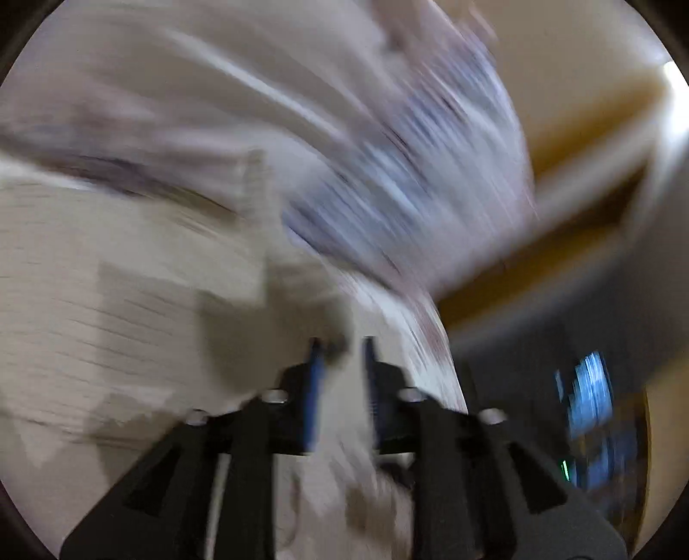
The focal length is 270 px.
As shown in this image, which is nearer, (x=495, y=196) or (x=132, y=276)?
(x=132, y=276)

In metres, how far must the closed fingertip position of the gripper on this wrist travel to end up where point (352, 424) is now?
0.164

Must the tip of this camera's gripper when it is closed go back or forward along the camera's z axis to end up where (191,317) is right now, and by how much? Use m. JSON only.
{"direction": "forward", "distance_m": 0.043}

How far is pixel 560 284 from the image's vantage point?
4.713 ft

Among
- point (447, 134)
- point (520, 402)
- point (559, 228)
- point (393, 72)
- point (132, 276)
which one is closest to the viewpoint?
point (132, 276)

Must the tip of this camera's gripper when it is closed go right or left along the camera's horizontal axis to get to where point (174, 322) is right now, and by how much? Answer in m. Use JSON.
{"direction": "left", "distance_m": 0.119}

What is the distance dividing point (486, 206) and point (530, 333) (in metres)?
2.422

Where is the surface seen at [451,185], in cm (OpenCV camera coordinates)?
(15.8, -14.0, 34.5)

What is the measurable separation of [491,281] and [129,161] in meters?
1.917

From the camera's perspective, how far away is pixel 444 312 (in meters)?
1.819

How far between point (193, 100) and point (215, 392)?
8.03 inches

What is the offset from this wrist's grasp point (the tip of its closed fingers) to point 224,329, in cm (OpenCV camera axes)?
(-9.4, 0.2, 6.3)

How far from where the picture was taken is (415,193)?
1.110 ft

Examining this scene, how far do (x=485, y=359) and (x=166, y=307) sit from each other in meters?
2.863

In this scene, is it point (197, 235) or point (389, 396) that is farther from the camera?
point (197, 235)

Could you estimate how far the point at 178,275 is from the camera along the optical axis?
7.03 inches

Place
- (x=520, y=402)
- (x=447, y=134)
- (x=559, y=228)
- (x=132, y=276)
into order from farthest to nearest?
(x=520, y=402) → (x=559, y=228) → (x=447, y=134) → (x=132, y=276)

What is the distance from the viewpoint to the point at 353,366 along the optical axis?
11.73 inches

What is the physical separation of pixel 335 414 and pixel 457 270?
0.418 metres

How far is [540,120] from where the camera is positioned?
1.146 ft

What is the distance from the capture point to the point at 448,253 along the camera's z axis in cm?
45.9

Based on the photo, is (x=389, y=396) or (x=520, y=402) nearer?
(x=389, y=396)

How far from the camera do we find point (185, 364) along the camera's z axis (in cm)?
15.2

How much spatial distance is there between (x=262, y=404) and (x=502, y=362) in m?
2.955

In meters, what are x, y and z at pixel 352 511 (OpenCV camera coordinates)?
(0.009, 0.214, 0.180)

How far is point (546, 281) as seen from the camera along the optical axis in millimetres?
1393

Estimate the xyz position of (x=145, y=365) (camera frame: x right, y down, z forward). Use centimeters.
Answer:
(-12.4, 5.2, 12.7)
